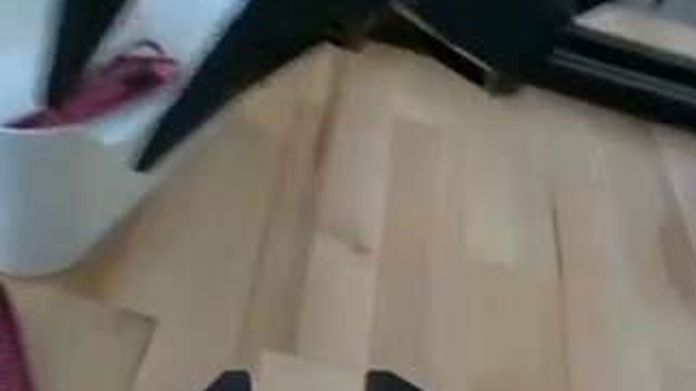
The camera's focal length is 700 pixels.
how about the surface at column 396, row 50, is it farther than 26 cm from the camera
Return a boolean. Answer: True
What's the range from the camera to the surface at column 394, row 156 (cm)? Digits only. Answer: 41.4
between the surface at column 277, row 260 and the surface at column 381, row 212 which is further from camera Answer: surface at column 381, row 212
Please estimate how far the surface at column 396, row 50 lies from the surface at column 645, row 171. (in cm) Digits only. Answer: 18.2
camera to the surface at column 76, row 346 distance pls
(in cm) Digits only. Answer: 25.5
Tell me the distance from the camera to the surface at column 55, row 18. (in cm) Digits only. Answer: 20.2
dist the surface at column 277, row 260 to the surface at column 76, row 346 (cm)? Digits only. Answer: 10.2
